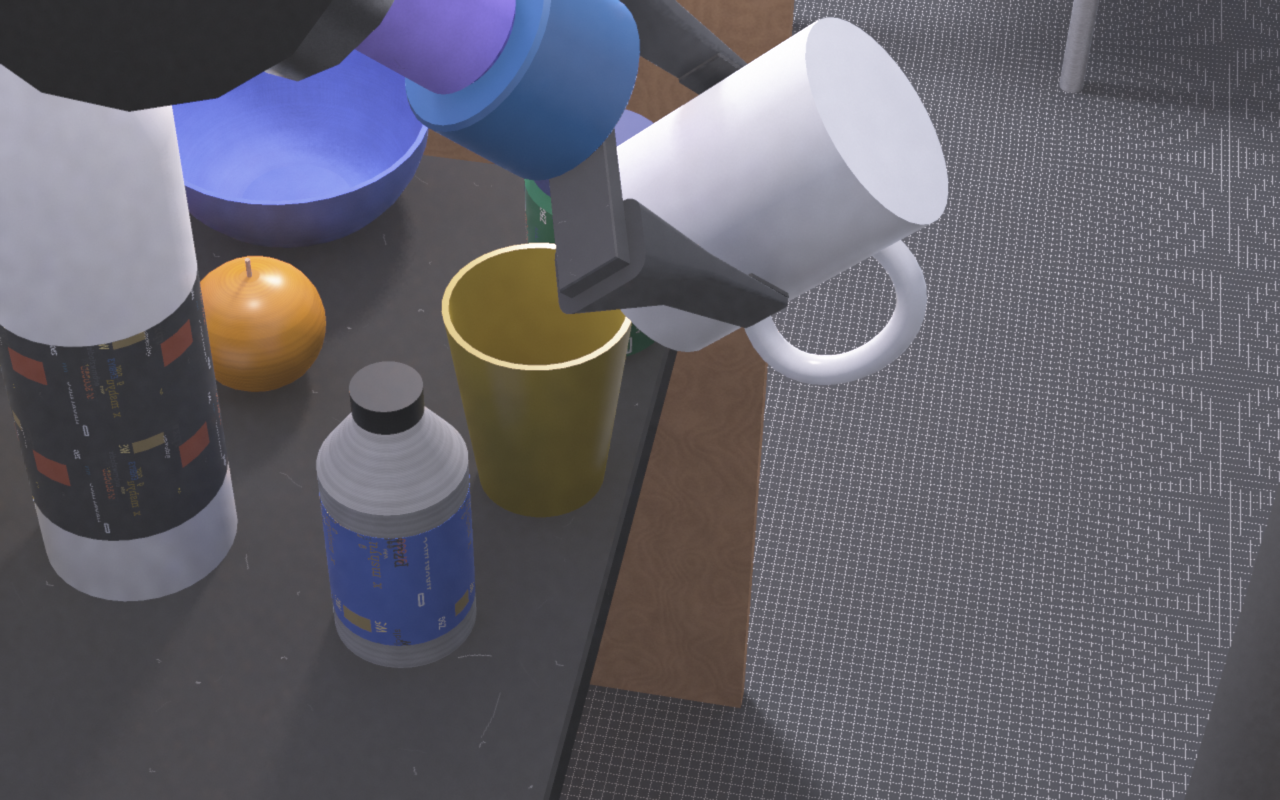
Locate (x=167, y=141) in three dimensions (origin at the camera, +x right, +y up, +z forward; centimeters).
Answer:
(-18.5, 10.1, 88.1)

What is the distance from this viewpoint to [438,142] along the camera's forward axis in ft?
5.23

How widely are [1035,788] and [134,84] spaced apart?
1.49m

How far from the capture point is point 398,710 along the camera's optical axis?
3.187 feet

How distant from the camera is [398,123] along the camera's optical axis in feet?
4.02

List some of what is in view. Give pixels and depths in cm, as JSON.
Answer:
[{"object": "mug", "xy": [797, 188], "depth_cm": 68.4}, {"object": "bowl", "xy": [300, 154], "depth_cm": 124.5}]

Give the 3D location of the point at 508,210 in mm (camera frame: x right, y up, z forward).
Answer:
(-71, 103, 1220)

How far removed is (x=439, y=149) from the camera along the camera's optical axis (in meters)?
1.60

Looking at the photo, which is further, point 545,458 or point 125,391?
point 545,458

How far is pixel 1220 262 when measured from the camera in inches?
94.86

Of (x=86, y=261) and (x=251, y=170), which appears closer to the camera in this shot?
(x=86, y=261)

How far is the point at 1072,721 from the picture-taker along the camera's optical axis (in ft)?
6.42

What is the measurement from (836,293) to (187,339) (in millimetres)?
1480

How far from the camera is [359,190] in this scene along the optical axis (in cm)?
113.8

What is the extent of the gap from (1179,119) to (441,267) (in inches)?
63.20

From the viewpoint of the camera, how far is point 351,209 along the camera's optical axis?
1.15m

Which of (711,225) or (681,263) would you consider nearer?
(681,263)

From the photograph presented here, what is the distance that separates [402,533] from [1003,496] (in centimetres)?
130.2
